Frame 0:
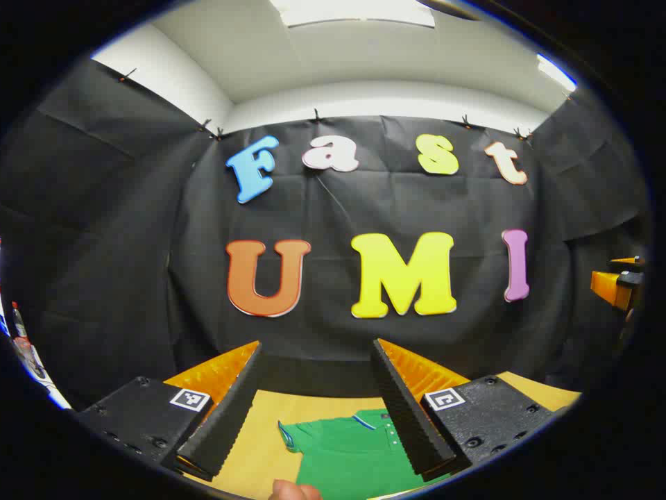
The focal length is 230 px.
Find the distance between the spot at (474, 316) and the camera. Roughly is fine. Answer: 0.58 metres
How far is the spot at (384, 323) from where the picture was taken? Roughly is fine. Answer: 0.61 metres
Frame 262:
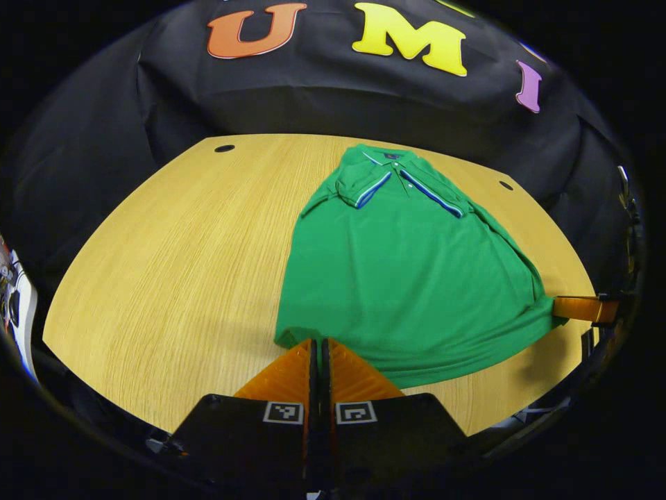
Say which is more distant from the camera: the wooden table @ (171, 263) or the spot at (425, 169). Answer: the spot at (425, 169)
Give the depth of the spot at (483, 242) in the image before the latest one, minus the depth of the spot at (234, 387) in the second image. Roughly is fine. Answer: 0.53 metres
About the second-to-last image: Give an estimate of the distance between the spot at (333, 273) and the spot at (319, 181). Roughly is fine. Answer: 0.41 metres
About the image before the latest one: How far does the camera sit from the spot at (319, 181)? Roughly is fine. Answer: 0.82 metres
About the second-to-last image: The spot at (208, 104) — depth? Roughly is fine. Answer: 1.58 metres
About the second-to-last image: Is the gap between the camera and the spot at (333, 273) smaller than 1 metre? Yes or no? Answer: yes
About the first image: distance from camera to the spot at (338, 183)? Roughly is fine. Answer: 0.81 metres
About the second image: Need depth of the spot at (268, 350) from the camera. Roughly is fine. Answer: 0.16 metres
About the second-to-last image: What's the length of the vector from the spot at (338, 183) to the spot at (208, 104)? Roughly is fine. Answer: 2.12 metres
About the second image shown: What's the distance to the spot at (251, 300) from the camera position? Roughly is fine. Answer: 0.19 metres
